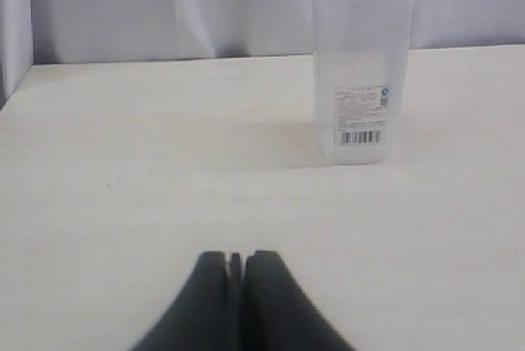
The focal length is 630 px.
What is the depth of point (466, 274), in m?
0.391
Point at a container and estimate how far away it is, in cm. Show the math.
Pixel: (365, 37)
Endpoints: (313, 33), (409, 49)
Apparent size = √((409 - 313)² + (49 - 33)²) = 97 px
True size ≈ 7.0 cm
Distance = focal length × true size / apparent size = 630 × 7.0 / 97 = 45.5 cm
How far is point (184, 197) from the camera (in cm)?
47.4
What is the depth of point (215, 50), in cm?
68.7
